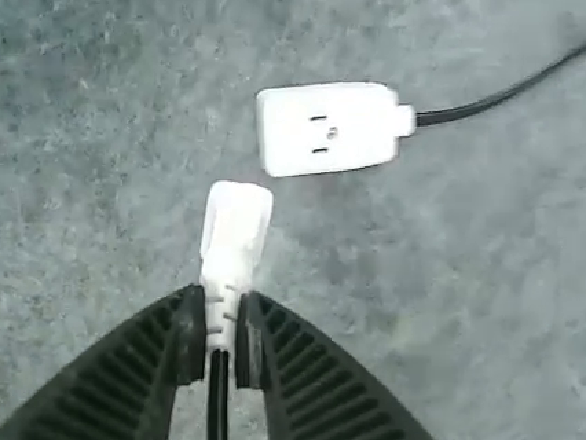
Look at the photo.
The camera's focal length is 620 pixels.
(1) Which of the point at x=467, y=157 and the point at x=567, y=395 is the camera farther from?
Options: the point at x=467, y=157 | the point at x=567, y=395
Solution: the point at x=567, y=395
(2) Quick one: depth of the point at x=47, y=365?
Options: 254 mm | 77 mm | 42 mm | 140 mm
Solution: 254 mm
(3) How far back from the lens is the point at x=196, y=62?
Options: 228 mm | 482 mm | 108 mm | 1019 mm
Solution: 228 mm
